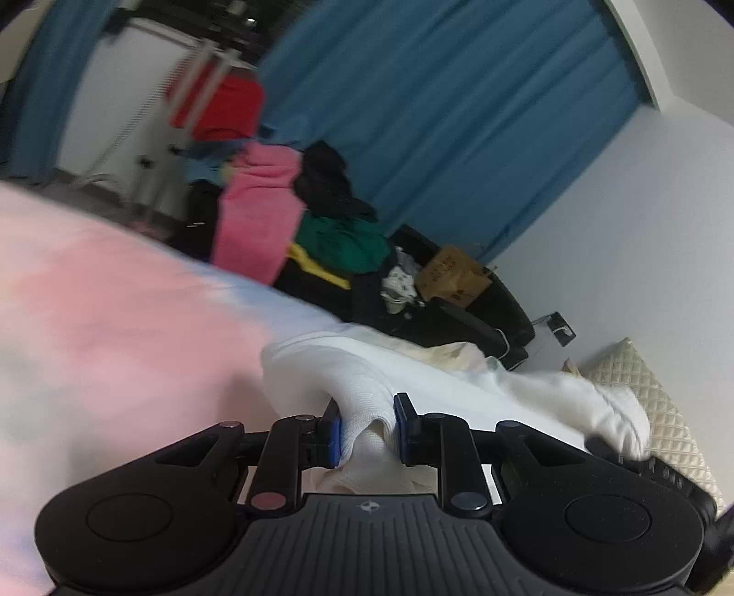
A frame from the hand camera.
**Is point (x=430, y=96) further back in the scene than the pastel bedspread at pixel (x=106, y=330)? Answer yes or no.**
yes

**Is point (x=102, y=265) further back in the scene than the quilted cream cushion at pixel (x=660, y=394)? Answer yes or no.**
no

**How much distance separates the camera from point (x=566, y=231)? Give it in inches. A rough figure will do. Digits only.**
66

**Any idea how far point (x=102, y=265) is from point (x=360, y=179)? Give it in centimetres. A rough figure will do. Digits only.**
138

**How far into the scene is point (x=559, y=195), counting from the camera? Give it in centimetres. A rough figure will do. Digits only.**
177

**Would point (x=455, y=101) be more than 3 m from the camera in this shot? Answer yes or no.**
no

